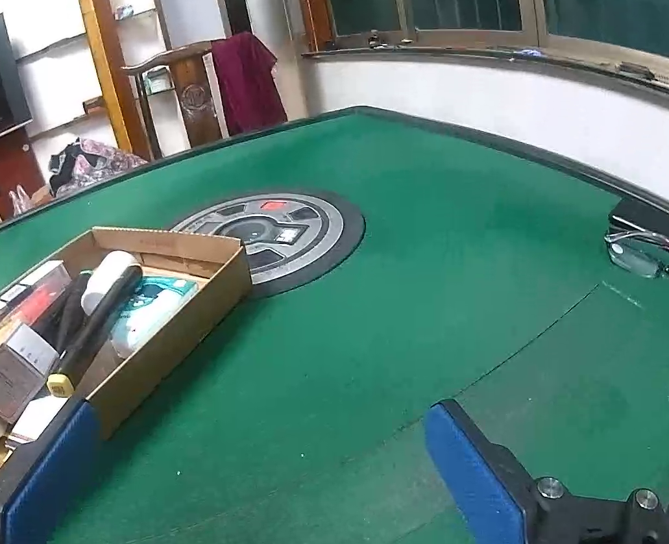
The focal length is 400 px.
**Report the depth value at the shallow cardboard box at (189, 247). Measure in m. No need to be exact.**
0.31 metres

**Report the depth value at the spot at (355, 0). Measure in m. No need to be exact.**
1.70 metres

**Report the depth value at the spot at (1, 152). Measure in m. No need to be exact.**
1.54 metres

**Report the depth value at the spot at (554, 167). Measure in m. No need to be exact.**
0.47 metres

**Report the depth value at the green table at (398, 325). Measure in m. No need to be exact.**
0.25 metres

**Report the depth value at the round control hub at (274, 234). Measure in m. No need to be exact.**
0.37 metres

